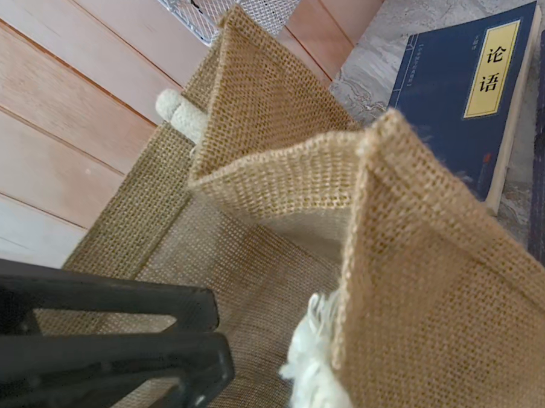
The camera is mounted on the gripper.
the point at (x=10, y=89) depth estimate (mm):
417
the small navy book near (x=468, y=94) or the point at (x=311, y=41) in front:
small navy book near (x=468, y=94)
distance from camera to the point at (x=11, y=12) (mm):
395
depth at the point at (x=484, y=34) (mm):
355
